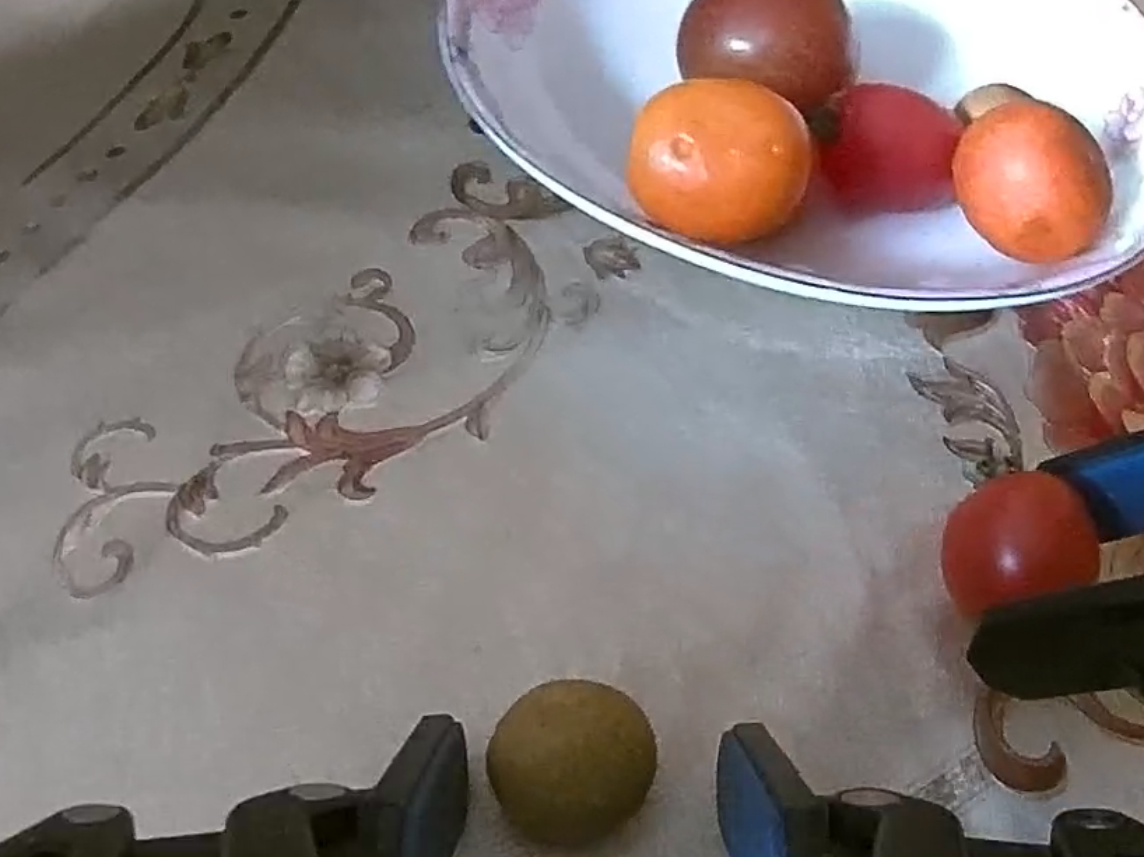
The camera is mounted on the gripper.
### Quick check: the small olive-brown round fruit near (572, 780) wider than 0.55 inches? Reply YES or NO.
YES

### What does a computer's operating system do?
It manages the computer's hardware and lets other programs run on it.

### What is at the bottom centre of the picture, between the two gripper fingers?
A round, olive-brown fruit

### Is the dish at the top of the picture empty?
No, it isn't.

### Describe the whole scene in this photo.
A pale tablecloth with scrolling floral patterns is seen from above, with a white dish of red and orange round produce at the top right. Dark gripper fingers with blue inner sides sit around an olive-brown round object at the bottom. At the right edge, another dark and blue gripper holds a red, tomato-like item.

